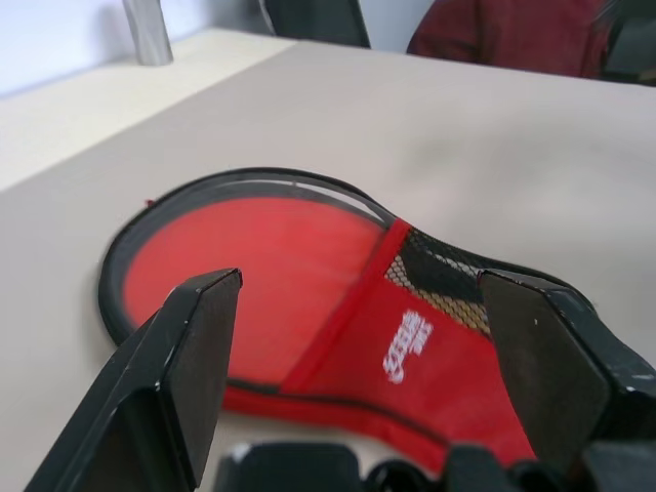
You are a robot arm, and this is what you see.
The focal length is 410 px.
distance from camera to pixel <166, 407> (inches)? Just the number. 2.4
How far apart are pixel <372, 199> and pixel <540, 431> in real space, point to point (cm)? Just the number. 22.5
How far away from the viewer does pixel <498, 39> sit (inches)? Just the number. 31.7
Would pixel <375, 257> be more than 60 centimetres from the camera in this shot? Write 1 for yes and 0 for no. 0
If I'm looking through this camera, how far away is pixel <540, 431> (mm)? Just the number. 75
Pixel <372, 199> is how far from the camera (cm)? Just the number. 28.9
